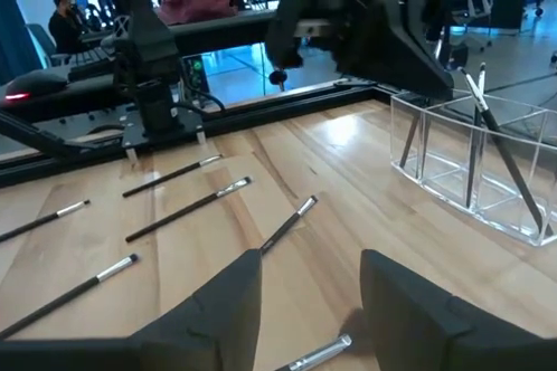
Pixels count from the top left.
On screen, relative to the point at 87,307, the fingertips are higher.
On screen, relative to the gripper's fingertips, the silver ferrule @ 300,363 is lower.
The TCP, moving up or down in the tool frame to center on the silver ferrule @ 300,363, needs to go 4 inches down.
